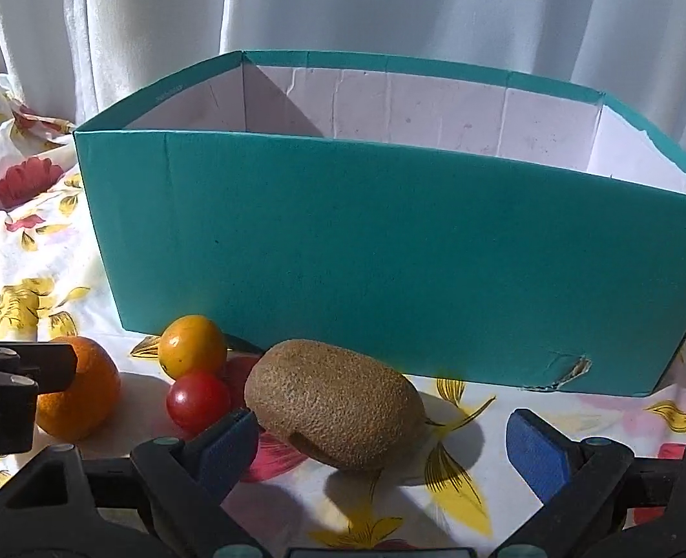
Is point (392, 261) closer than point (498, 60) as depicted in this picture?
Yes

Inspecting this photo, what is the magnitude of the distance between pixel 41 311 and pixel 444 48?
1.332 feet

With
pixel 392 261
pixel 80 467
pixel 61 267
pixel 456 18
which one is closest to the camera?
pixel 80 467

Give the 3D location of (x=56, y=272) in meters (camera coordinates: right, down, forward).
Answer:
(-0.191, -0.006, 0.280)

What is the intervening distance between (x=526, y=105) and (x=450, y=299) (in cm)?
21.4

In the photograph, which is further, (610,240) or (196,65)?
(196,65)

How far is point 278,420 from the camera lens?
13.6 cm

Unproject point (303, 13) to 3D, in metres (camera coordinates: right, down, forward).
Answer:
(-0.040, -0.244, 0.396)

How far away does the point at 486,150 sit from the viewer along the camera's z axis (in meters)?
0.352

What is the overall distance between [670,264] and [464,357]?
3.87 inches

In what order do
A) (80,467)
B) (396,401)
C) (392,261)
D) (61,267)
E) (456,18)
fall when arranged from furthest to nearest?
1. (456,18)
2. (61,267)
3. (392,261)
4. (396,401)
5. (80,467)

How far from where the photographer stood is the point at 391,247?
0.590 ft

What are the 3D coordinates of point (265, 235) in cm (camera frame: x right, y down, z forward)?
(-3.0, -1.7, 18.7)

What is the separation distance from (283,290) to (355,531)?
0.330 ft

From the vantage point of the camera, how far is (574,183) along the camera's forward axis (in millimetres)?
151

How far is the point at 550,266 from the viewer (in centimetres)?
17.2

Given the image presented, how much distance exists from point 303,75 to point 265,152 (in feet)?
0.678

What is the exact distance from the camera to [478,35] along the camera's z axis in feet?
1.345

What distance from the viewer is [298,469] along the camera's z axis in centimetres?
17.5

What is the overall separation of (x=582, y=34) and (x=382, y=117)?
241 mm

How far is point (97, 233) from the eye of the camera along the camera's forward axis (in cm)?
20.5

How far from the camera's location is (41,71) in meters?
0.440

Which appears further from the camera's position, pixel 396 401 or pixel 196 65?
pixel 196 65
